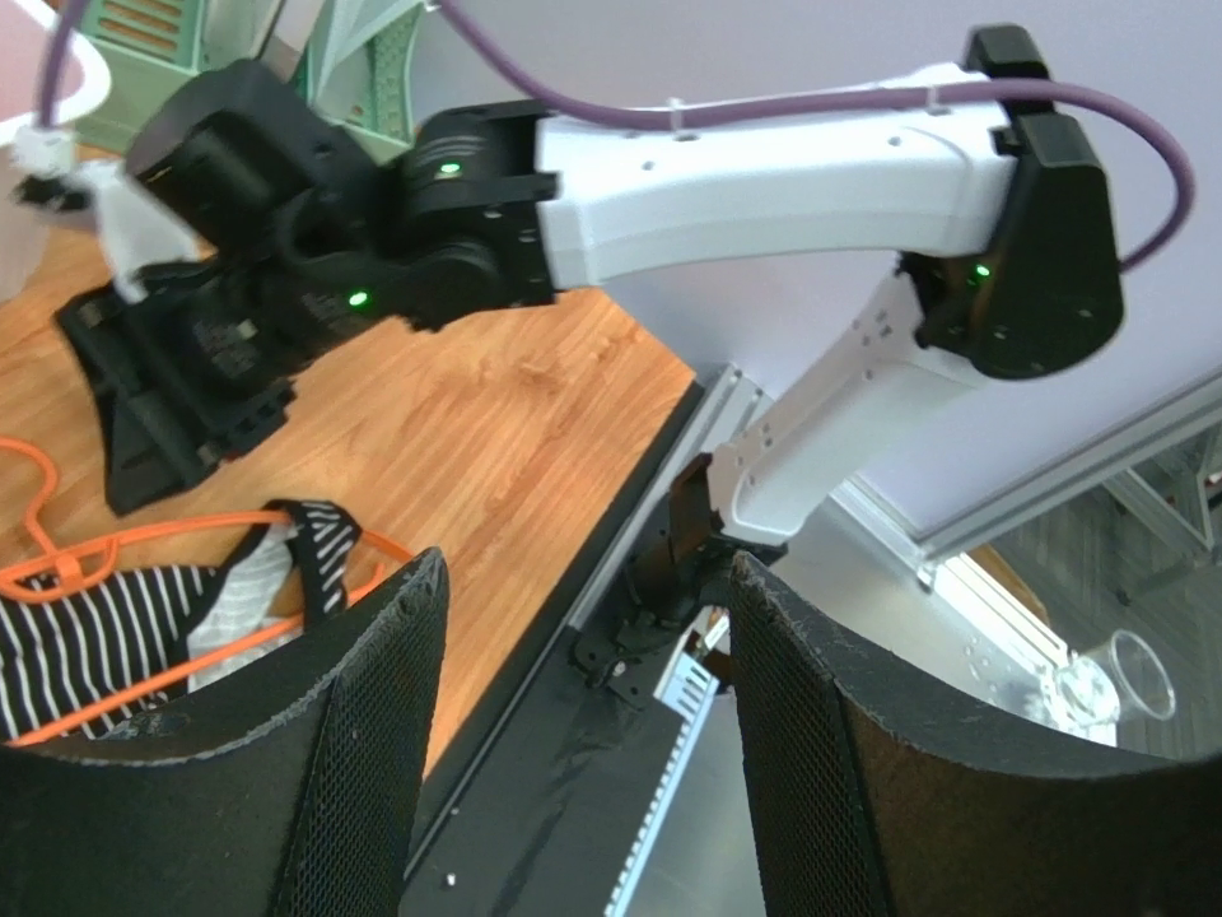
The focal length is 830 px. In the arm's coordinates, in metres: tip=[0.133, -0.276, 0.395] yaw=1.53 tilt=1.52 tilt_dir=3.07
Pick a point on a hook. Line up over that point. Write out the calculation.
Hook: pixel (66, 562)
Spot straight below the gripper: (225, 892)
Offset right in the image ≈ -0.125 m
Offset up in the image ≈ 0.148 m
Image right, in the arm's axes = (cos(yaw), sin(yaw)) = (cos(1.53), sin(1.53)) = (0.041, 0.999)
Image up, in the arm's axes = (-sin(yaw), cos(yaw)) = (-0.999, 0.041)
Move = offset right · image right + offset up · image up = -0.125 · (0.041, 0.999) + 0.148 · (-0.999, 0.041) = (-0.153, -0.119) m
Target = tip + move = (0.133, -0.276) + (-0.153, -0.119) = (-0.020, -0.395) m
Length of the move = √((-0.153)² + (-0.119)²) = 0.194 m
Lined up already (within 0.02 m)? 0.194 ≥ 0.02, so no
